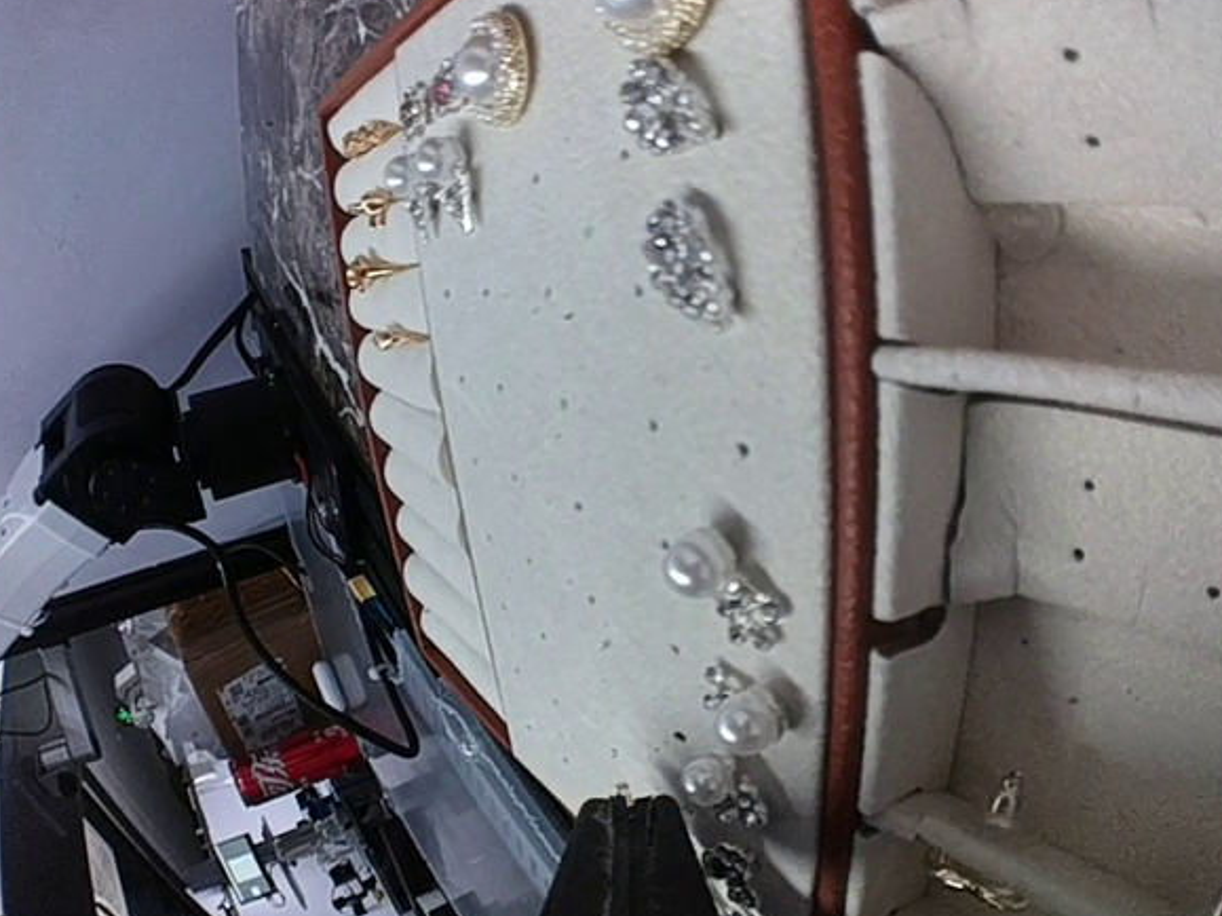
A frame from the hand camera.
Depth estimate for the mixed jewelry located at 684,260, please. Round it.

Approx. 0.06 m.

